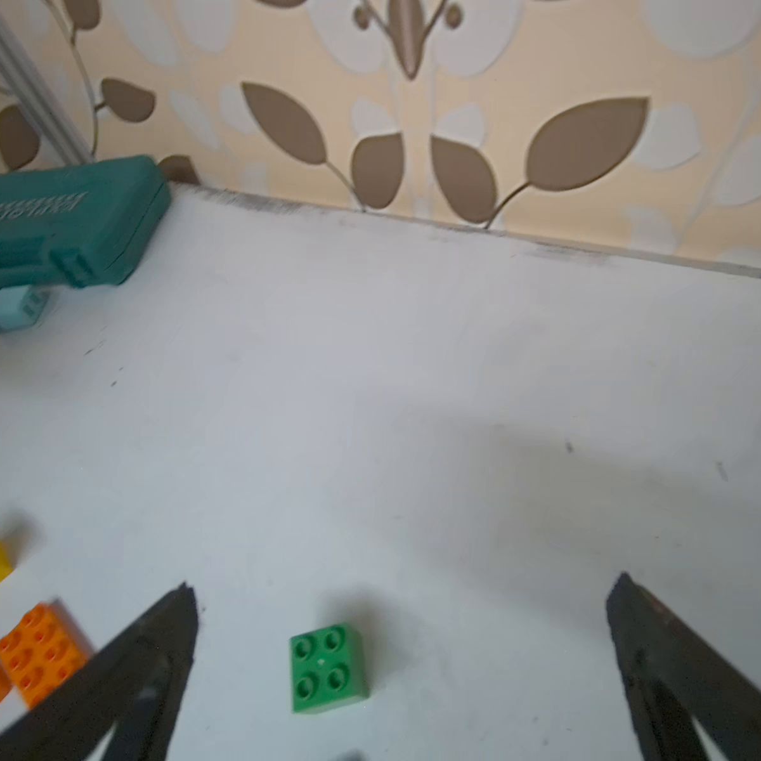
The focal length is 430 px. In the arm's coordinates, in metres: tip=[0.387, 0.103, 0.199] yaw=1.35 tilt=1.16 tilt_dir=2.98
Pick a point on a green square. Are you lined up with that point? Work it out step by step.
Green square: at (328, 668)
Going straight down, the gripper lands at: (435, 704)
Offset right in the picture ≈ -0.057 m
Offset up in the picture ≈ 0.013 m
Picture right, in the arm's axes = (cos(yaw), sin(yaw)) = (cos(1.35), sin(1.35)) = (0.219, 0.976)
Picture up, in the arm's axes = (-sin(yaw), cos(yaw)) = (-0.976, 0.219)
Move = offset right * picture right + offset up * picture up = -0.057 * (0.219, 0.976) + 0.013 * (-0.976, 0.219) = (-0.025, -0.053) m
Goal = tip + move = (0.387, 0.103) + (-0.025, -0.053) = (0.362, 0.050) m
Length of the move = sqrt((-0.025)^2 + (-0.053)^2) = 0.059 m
Lined up (within 0.02 m)? 0.059 >= 0.02, so no
